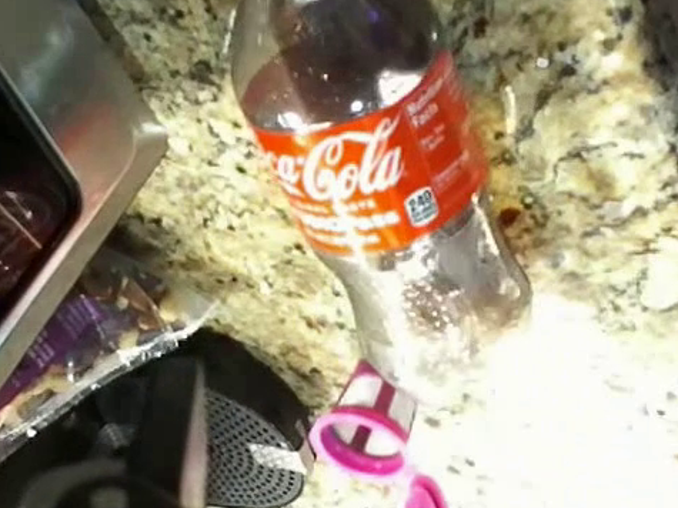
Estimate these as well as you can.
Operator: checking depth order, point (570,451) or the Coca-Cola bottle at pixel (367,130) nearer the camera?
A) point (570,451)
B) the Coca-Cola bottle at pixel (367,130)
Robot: B
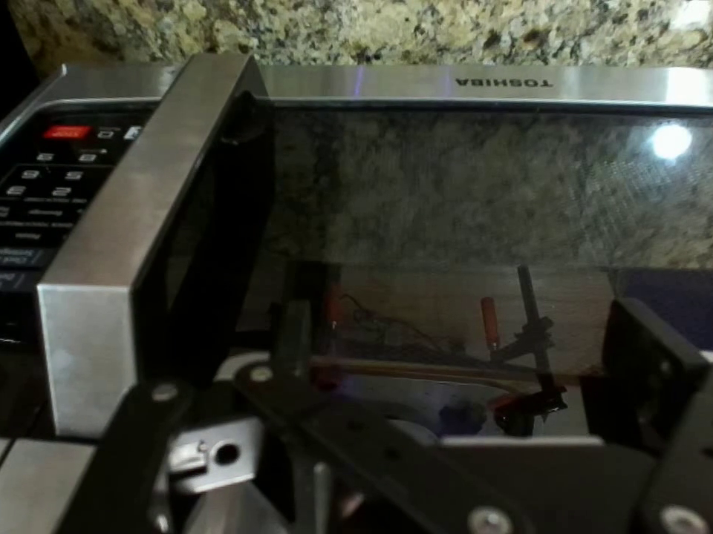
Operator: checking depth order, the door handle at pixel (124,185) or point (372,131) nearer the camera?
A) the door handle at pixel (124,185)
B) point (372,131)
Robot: A
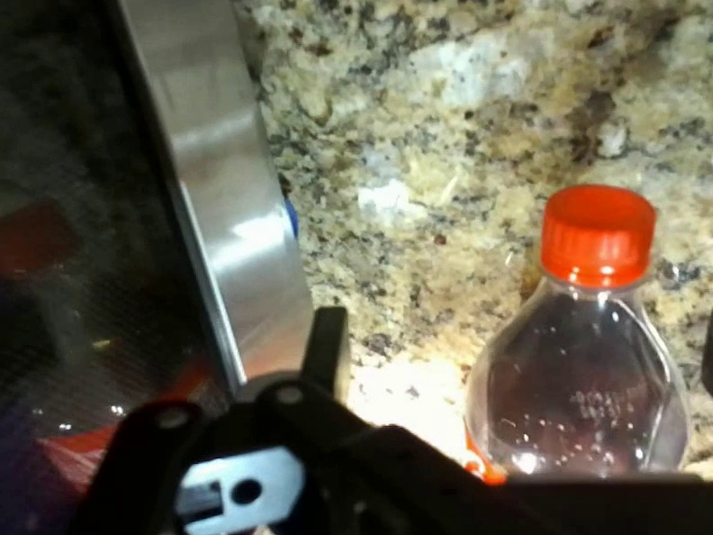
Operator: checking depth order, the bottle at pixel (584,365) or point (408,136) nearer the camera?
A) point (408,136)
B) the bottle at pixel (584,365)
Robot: B
